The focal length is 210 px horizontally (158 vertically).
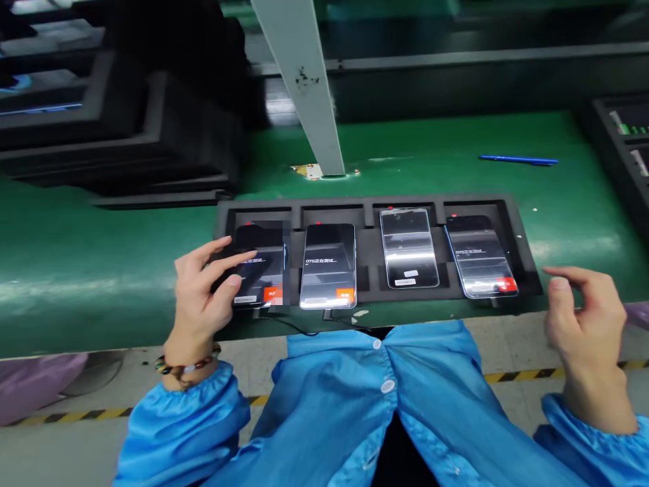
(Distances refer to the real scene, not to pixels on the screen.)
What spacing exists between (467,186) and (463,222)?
98 mm

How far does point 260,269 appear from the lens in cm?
37.2

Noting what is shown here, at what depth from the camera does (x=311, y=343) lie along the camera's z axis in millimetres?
473

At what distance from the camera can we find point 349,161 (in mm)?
394

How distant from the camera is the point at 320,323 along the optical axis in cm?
33.6

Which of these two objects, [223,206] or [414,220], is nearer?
[414,220]

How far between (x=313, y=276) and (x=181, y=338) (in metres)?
0.179

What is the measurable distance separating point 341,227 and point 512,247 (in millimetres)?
275

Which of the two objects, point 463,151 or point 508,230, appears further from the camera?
point 463,151

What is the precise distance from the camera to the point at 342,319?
325 mm

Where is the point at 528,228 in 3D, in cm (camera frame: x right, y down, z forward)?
(35.6, -3.5, 30.7)

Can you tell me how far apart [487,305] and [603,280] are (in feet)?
0.453

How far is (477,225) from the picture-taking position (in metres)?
0.309

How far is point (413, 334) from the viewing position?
0.401 metres

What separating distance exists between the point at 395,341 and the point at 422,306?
144 mm

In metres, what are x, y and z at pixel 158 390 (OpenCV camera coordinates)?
(-0.194, 0.234, 0.296)

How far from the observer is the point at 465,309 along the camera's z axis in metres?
0.290

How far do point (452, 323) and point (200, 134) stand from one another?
0.668 meters

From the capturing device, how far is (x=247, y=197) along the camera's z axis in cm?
41.2

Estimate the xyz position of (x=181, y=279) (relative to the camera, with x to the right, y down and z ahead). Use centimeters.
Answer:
(-17.6, 6.0, 30.5)

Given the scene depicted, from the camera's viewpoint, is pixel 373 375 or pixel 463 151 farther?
pixel 463 151
